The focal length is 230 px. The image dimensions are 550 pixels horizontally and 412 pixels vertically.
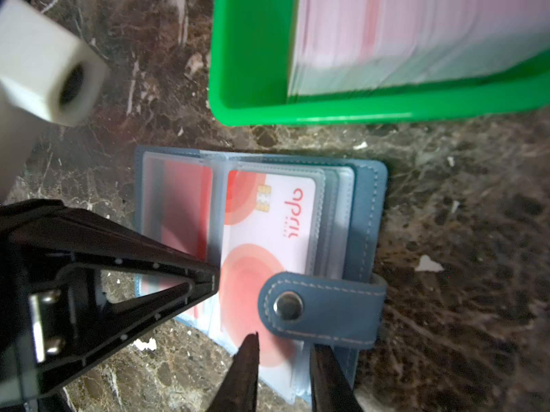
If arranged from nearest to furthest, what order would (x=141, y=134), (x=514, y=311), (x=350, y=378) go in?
(x=514, y=311) < (x=350, y=378) < (x=141, y=134)

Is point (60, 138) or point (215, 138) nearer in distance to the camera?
point (215, 138)

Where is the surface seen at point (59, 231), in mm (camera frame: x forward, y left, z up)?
(98, 89, -10)

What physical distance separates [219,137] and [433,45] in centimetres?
11.4

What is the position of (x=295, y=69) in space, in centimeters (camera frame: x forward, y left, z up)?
(6.4, -0.6, 3.5)

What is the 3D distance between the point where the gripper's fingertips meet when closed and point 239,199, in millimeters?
61

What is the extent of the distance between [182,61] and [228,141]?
0.067 metres

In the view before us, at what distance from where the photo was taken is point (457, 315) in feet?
0.264

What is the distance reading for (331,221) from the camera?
90 millimetres

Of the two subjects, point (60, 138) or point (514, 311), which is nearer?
point (514, 311)

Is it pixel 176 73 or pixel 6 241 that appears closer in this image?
pixel 6 241

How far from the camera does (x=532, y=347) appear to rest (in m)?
0.071

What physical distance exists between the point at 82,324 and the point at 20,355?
18 mm

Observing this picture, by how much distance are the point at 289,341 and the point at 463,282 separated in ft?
0.224

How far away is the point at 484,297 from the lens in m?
0.077

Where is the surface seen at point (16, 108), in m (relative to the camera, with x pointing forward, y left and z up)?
(0.089, 0.096, 0.034)

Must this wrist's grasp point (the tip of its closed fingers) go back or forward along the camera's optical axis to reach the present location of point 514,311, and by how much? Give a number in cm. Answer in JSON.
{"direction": "back", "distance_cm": 2.1}

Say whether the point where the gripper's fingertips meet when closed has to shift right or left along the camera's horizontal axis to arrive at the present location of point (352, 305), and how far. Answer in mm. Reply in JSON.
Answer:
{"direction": "right", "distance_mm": 24}

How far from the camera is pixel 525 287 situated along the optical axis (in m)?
0.072

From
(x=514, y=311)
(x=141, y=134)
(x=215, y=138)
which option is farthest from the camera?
(x=141, y=134)

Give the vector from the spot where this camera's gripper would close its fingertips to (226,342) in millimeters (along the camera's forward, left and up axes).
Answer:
(28, 29, -15)

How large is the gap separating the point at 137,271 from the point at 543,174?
0.514 feet

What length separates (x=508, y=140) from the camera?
0.074m

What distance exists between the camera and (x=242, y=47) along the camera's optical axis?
0.087 metres

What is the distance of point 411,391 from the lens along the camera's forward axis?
0.088 m

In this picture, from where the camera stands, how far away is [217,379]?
14.2cm

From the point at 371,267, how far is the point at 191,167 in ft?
0.348
